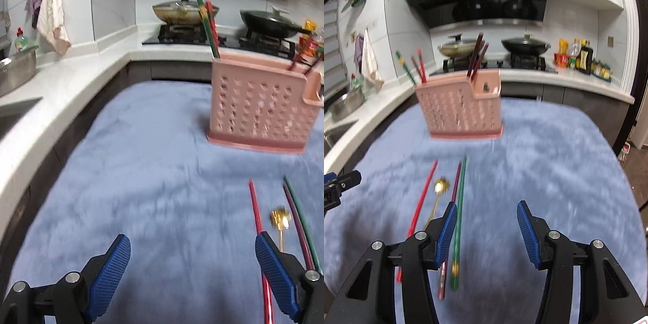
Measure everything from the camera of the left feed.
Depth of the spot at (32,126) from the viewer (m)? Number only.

0.335

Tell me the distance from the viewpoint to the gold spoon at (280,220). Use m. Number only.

0.207

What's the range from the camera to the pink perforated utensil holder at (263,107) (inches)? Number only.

10.6

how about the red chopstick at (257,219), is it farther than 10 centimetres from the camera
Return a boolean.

true

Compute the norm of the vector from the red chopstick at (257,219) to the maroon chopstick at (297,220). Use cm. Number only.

5.8

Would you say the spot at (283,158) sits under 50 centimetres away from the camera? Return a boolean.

true

